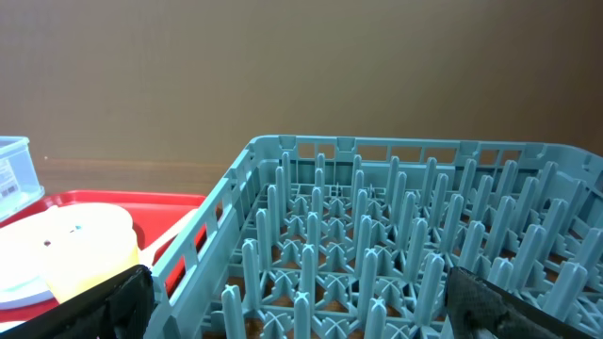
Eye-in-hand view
[request] Q: distance between the spot at [69, 40] and the spot at [133, 100]?
Options: 7.9 centimetres | 15.6 centimetres | 30.9 centimetres
[reply] 15.6 centimetres
[request] Q: distance between the spot at [572, 92] and the spot at [137, 33]?
Options: 81.3 centimetres | 171.5 centimetres
[reply] 81.3 centimetres
[request] Q: distance between the spot at [342, 193] and the spot at [420, 251]?
Options: 8.9 centimetres | 1.9 centimetres | 19.6 centimetres | 4.1 centimetres
[reply] 19.6 centimetres
[request] Could you estimate how far the spot at [247, 317] is from the camera?
Options: 53.1 centimetres | 16.5 centimetres | 29.6 centimetres
[reply] 29.6 centimetres
[request] Is the spot at [420, 251] located more distant from the camera compared to the spot at [572, 92]?
Options: No | Yes
[reply] No
[request] what is distance of the spot at [133, 100] to the camera
Options: 107.0 centimetres | 62.1 centimetres
[reply] 62.1 centimetres
[request] whether the spot at [137, 33] is farther from the viewer than the spot at [342, 193]
Options: No | Yes
[reply] Yes
